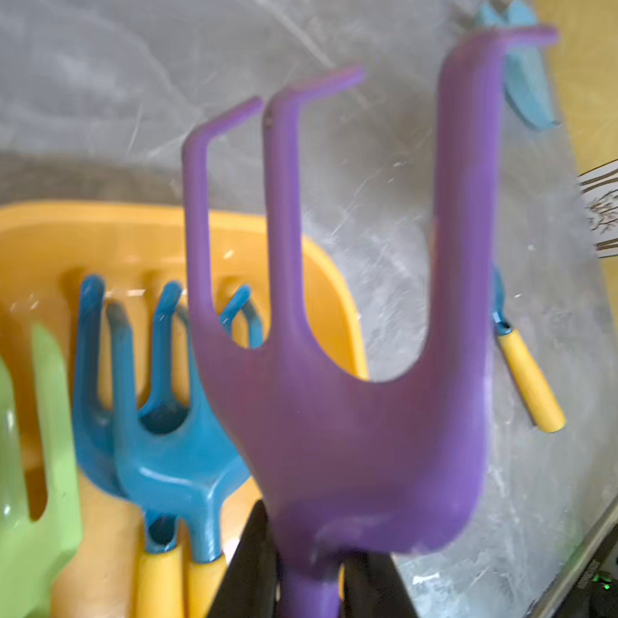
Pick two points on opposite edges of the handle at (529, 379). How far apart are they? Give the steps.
Actual span ≈ 9.9 cm
Opposite edges: (507, 334), (556, 431)
Apparent span = √((556 − 507)² + (431 − 334)²) = 109 px
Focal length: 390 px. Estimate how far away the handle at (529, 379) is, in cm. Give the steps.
Depth = focal length × actual span / apparent span = 390 × 9.9 / 109 = 35.4 cm
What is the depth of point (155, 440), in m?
0.167
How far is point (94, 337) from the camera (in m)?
0.174
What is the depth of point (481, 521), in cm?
31.3
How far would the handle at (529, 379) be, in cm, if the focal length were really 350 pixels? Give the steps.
Depth = focal length × actual span / apparent span = 350 × 9.9 / 109 = 31.8 cm
